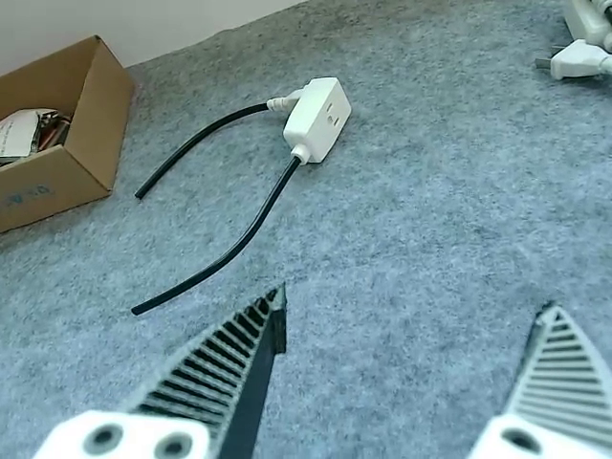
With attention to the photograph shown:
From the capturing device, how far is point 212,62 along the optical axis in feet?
1.62

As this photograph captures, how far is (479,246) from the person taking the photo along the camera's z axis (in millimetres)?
243

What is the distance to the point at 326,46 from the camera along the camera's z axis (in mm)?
430

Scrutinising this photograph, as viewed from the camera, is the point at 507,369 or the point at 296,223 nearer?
the point at 507,369

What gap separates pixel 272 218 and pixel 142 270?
106mm

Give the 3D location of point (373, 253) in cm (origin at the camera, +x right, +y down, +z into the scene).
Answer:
(3.9, 1.3, 25.9)

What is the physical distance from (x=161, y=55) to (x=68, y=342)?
0.39 m

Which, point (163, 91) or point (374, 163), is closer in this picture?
point (374, 163)

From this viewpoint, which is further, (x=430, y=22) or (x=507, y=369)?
(x=430, y=22)

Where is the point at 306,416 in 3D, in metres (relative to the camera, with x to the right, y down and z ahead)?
(-0.001, 0.091, 0.214)

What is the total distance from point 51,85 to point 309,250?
39.6cm

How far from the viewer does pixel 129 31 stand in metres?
0.51

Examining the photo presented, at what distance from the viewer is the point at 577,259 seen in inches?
8.70

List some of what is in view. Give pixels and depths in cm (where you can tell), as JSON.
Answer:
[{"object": "cardboard box", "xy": [56, 143]}, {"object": "loose plug", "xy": [579, 59], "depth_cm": 28.0}]

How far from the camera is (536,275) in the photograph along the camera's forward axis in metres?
0.22

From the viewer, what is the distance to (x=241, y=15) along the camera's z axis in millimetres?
518

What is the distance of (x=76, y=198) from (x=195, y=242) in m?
0.15

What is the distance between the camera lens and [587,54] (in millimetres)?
278
